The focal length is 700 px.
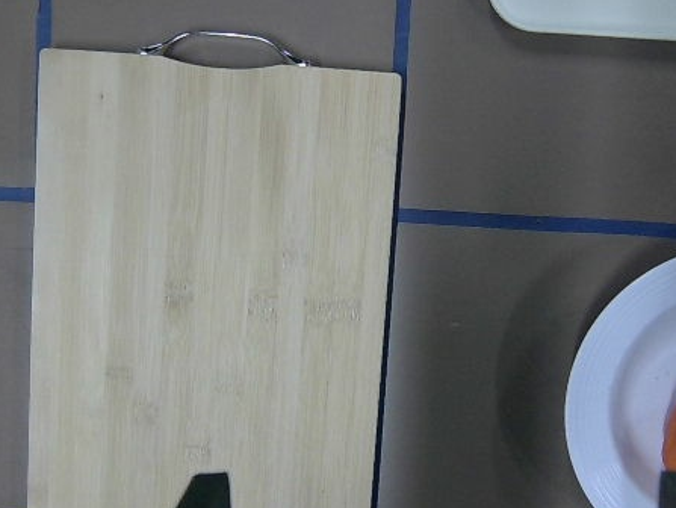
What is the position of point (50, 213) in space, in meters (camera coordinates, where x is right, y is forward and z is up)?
(-0.196, 0.492, 0.028)

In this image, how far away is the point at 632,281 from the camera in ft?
1.566

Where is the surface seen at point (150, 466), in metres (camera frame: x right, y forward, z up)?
(-0.131, 0.507, -0.149)

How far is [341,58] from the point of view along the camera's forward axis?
0.473m

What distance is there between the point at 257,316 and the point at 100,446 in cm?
14.7

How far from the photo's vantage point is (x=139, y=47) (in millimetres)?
483

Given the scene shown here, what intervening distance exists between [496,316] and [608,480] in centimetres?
13.2

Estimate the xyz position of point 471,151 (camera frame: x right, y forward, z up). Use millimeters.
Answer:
(91, 474, 70)

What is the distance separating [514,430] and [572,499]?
0.221ft

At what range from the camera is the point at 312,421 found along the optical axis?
49.2cm

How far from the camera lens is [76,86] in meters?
0.481

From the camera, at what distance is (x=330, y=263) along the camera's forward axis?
480 millimetres

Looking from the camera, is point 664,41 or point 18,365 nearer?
point 664,41

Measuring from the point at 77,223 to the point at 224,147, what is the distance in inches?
4.48

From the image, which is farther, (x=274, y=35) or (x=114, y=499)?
(x=114, y=499)

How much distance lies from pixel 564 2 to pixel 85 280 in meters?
0.376

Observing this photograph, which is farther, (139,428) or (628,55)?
(139,428)

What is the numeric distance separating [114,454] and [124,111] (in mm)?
240

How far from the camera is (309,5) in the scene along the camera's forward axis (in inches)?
18.52

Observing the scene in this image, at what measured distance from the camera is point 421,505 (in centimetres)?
50.7

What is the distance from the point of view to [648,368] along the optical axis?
18.57 inches
